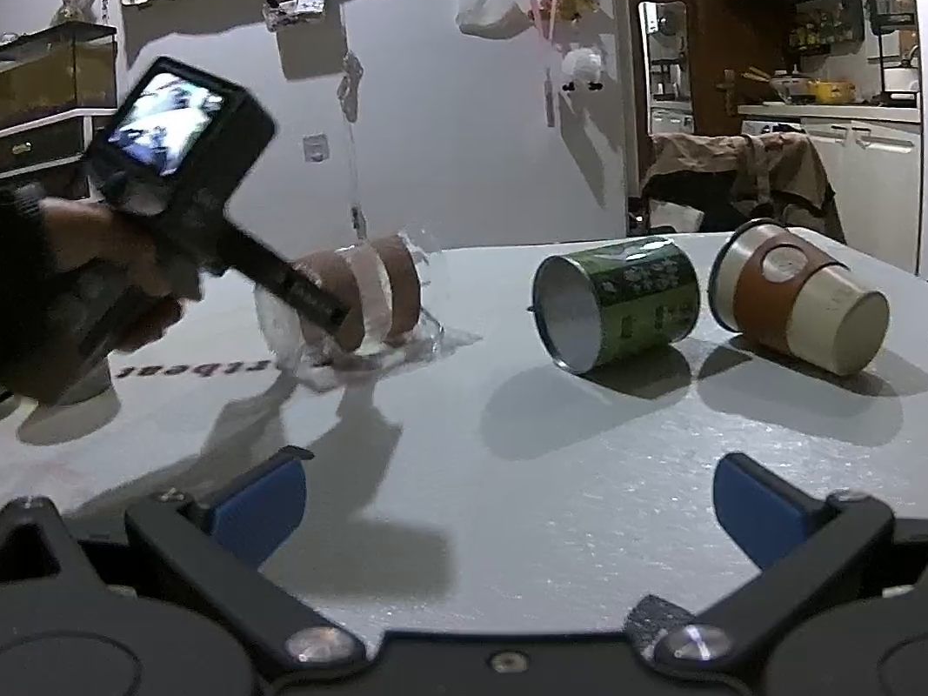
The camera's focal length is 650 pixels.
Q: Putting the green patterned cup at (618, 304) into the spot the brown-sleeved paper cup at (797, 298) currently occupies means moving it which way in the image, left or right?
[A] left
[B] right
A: B
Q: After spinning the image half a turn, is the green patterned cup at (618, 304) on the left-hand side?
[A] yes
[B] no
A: A
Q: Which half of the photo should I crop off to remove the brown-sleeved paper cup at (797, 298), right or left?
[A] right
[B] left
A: A
